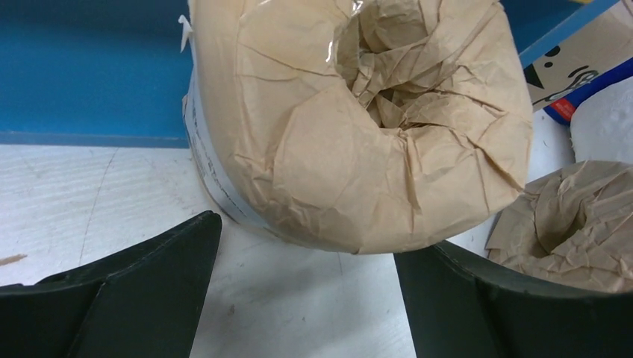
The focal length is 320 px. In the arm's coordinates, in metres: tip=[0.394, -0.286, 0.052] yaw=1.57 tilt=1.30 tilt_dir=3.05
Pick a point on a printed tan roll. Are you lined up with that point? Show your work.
Printed tan roll: at (359, 108)
Spot straight below the gripper: (303, 219)
Offset right in the image ≈ -0.010 m (measured parallel to the ground, though from here the point appears right of the landing spot)
Offset up in the image ≈ 0.006 m
Image right, in the arm's axes = (cos(yaw), sin(yaw)) = (cos(1.57), sin(1.57)) = (0.001, 1.000)
Image up, in the arm's axes = (-sin(yaw), cos(yaw)) = (-1.000, 0.001)
Move = offset right · image right + offset up · image up = -0.010 · (0.001, 1.000) + 0.006 · (-1.000, 0.001) = (-0.006, -0.010) m
Target = tip + move = (0.394, -0.286) + (-0.006, -0.010) = (0.388, -0.296) m
Length of the move = √((-0.006)² + (-0.010)²) = 0.012 m
Lined up (within 0.02 m)? 0.012 < 0.02, so yes
